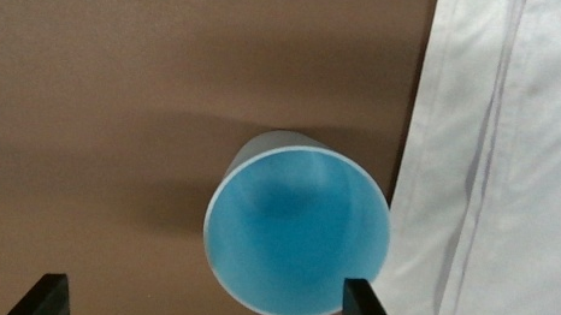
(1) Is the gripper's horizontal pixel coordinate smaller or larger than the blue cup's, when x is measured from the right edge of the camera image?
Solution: Larger.
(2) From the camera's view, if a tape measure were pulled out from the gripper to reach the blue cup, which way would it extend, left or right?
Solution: Right.
